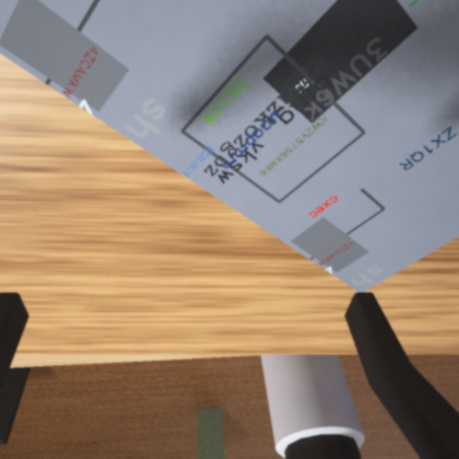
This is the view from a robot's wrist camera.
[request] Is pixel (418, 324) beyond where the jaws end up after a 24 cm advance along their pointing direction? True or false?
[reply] false
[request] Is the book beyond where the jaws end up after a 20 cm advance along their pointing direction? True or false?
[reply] false
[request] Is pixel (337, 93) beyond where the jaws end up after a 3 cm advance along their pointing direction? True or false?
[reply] true
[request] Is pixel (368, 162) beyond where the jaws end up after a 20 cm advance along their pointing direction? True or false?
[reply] false
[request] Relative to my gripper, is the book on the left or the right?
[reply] right
